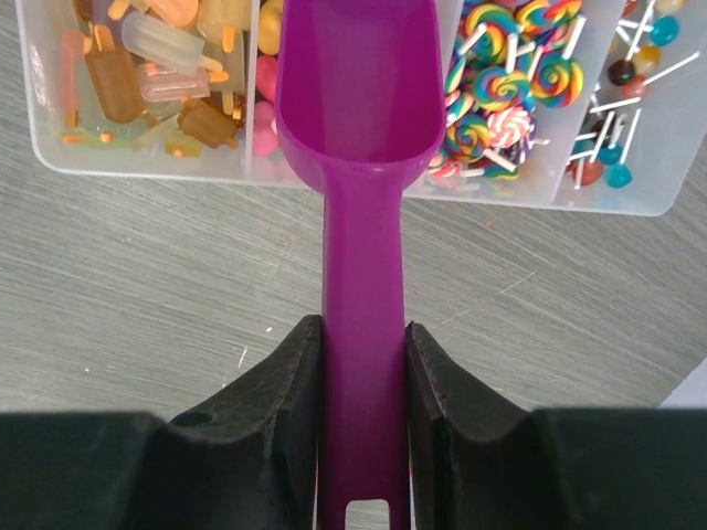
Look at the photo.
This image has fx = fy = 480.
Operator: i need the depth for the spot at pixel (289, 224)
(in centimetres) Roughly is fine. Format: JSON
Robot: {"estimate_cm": 26}
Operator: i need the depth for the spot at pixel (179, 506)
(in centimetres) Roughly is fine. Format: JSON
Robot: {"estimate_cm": 4}
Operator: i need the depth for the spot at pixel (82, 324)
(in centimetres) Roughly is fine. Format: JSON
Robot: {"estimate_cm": 26}
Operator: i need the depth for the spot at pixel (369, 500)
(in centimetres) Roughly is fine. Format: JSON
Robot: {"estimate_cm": 11}
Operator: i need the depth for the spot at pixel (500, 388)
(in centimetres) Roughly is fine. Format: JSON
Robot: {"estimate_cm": 37}
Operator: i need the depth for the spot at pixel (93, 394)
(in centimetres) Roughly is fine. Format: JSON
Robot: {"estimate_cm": 28}
